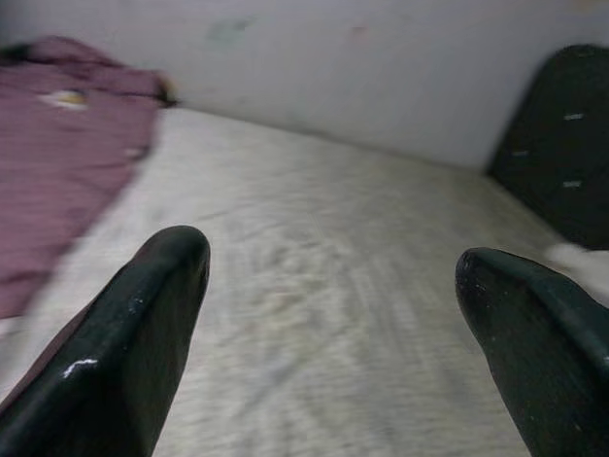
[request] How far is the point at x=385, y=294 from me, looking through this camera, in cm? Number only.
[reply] 74.1
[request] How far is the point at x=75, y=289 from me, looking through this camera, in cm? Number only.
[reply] 56.9
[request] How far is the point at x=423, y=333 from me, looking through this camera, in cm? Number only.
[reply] 67.6
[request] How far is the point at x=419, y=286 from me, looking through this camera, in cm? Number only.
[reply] 79.4
